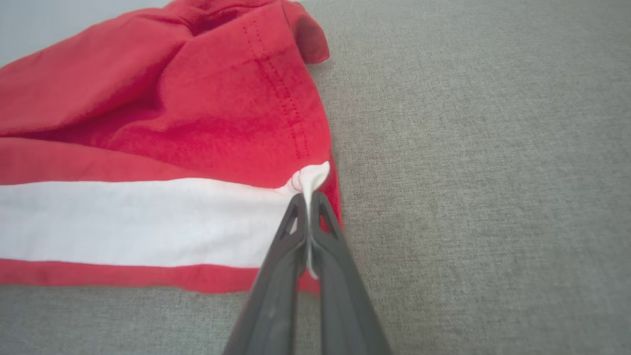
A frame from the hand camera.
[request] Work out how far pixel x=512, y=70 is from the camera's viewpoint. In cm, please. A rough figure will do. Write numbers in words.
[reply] fifteen centimetres
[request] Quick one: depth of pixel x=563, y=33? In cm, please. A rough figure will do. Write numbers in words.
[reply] seventeen centimetres
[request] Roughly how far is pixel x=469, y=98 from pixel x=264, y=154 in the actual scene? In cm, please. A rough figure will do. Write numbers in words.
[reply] twelve centimetres
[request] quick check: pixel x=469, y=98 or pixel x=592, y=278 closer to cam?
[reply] pixel x=592, y=278
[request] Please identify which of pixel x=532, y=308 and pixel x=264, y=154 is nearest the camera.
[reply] pixel x=532, y=308
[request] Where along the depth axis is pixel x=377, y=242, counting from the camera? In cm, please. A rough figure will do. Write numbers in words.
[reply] ten centimetres
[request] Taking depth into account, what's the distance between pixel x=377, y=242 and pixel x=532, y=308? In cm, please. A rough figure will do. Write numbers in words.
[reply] six centimetres
